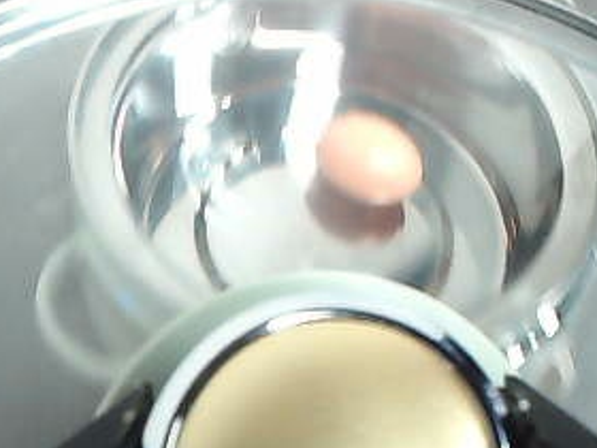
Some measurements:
Operator: I'd like to know the distance between the spot at pixel (x=210, y=419) and the spot at pixel (x=24, y=355). I need it in millimetres. Roughly is fine.
Robot: ~410 millimetres.
Operator: Does the gap between the lens and the spot at pixel (x=24, y=355) exceed 800 millimetres? (yes/no)
Robot: No.
Operator: What distance separates the spot at pixel (x=395, y=370) from the camera (millimetres)? Roughly is fine.
Robot: ~107 millimetres.
